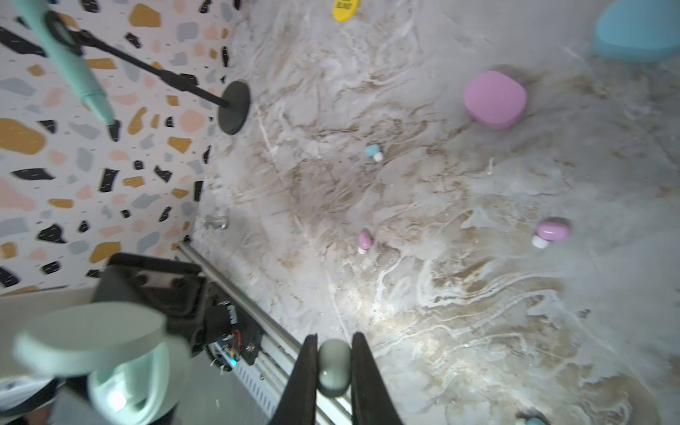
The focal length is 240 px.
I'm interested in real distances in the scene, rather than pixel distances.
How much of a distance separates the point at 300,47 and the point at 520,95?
37.6cm

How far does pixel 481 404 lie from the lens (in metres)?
0.240

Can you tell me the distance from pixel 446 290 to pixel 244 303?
375 mm

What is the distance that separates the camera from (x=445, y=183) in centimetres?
27.9

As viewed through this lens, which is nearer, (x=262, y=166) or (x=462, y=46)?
(x=462, y=46)

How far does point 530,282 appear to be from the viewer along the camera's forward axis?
227 mm

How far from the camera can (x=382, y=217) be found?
0.322 meters

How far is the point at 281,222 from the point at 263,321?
173 mm

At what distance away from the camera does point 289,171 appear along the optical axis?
1.432ft

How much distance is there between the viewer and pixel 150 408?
0.105 m

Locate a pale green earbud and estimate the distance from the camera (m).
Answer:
[333,366], 0.083 m

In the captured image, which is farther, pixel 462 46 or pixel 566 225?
pixel 462 46

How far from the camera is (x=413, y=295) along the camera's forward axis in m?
0.289

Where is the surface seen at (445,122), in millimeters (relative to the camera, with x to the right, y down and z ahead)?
(132, -99, 285)

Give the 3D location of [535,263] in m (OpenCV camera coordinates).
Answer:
(0.191, 0.047, 0.226)

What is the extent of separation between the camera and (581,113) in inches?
8.51

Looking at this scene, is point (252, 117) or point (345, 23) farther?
point (252, 117)

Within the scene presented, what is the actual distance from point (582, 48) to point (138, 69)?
0.756 m
